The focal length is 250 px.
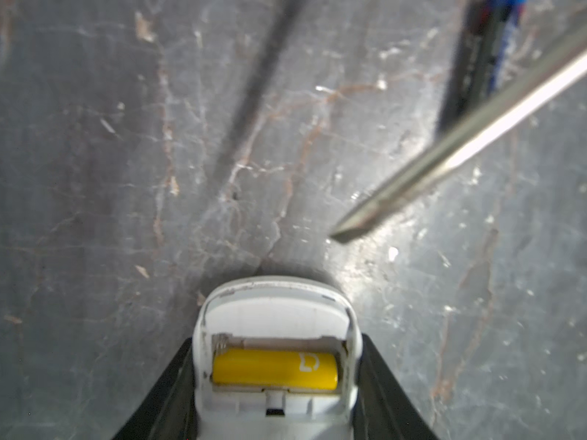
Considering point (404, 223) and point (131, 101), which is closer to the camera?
point (131, 101)

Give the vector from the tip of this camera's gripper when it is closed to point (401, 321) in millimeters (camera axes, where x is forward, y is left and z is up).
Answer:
(11, -52, 9)

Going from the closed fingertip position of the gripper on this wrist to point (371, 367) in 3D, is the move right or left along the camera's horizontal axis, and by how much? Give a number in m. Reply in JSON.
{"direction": "right", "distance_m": 0.032}

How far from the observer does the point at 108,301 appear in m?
0.090

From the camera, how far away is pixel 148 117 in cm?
7.8

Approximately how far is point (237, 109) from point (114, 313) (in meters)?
0.086

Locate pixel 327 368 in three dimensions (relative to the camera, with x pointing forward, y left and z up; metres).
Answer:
(0.087, -0.011, -0.047)

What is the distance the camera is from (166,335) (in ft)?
0.316

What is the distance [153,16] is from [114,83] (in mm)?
23

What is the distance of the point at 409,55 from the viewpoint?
0.275 feet

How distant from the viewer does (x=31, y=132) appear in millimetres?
74

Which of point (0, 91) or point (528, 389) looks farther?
point (528, 389)

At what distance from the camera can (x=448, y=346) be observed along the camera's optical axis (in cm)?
11.2

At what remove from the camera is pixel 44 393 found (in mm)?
96

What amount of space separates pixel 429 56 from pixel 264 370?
113mm

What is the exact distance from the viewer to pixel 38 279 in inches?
3.35

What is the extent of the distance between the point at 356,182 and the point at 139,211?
3.11 inches

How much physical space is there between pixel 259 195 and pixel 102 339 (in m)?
0.083

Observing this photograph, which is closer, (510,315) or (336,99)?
(336,99)

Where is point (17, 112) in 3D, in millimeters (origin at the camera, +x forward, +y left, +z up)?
(72, 90, 33)

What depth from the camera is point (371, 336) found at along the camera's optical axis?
10.7cm

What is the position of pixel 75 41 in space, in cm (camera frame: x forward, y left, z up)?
(7.0, 6.9, 5.2)

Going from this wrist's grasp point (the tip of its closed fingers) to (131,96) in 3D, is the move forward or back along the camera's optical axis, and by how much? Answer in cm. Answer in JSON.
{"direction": "back", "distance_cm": 1.9}

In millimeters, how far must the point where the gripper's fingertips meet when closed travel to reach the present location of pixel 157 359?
48

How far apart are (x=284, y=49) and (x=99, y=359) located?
130 millimetres
